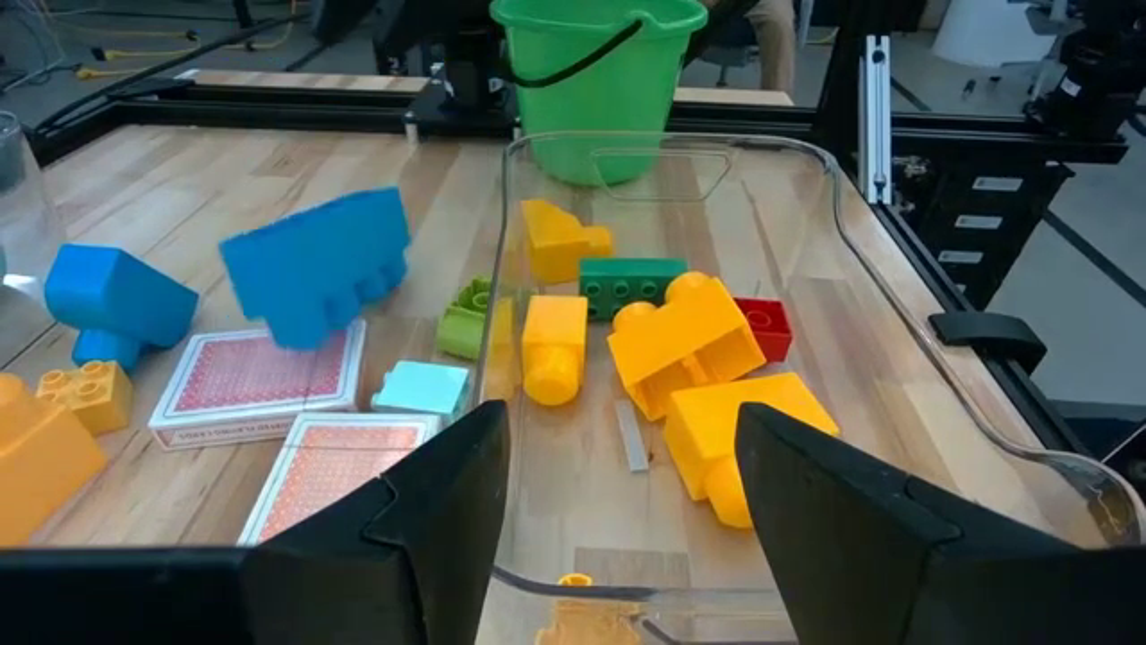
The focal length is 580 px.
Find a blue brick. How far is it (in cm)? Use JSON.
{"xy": [316, 266], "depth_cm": 29.0}
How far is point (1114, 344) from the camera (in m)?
1.681
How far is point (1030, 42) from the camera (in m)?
3.200
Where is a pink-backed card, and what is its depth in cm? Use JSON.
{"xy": [244, 384], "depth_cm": 28.3}
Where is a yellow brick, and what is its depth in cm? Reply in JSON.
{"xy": [90, 387], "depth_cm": 27.7}
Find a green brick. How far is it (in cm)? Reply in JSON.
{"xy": [622, 280], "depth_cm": 33.0}
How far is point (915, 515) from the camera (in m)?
0.063
